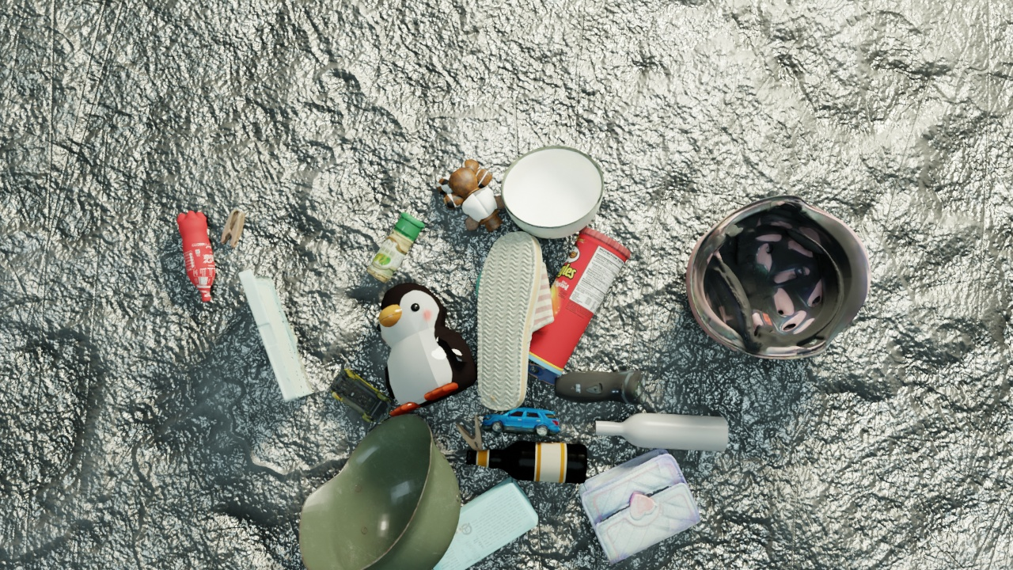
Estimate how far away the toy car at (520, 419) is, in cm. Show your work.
Edge pixels: (482, 417), (559, 424)
Actual size across the view ≈ 12.0 cm
Size in pixels = sqrt((559 - 482)^2 + (424 - 417)^2) = 77 px
Focal length ≈ 730 px
Depth = focal length * actual size / size in pixels = 730 * 12.0 / 77 = 113.8 cm
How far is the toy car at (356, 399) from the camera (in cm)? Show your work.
Edge pixels: (335, 377), (386, 415)
Actual size across the view ≈ 9.9 cm
Size in pixels = sqrt((386 - 335)^2 + (415 - 377)^2) = 64 px
Depth = focal length * actual size / size in pixels = 730 * 9.9 / 64 = 112.9 cm
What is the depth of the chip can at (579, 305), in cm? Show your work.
Edge pixels: (609, 237), (530, 374)
Actual size across the view ≈ 24.0 cm
Size in pixels = sqrt((609 - 530)^2 + (374 - 237)^2) = 158 px
Depth = focal length * actual size / size in pixels = 730 * 24.0 / 158 = 110.9 cm
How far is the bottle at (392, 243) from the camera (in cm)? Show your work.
Edge pixels: (413, 216), (375, 278)
Actual size across the view ≈ 11.3 cm
Size in pixels = sqrt((413 - 375)^2 + (278 - 216)^2) = 73 px
Depth = focal length * actual size / size in pixels = 730 * 11.3 / 73 = 113.0 cm
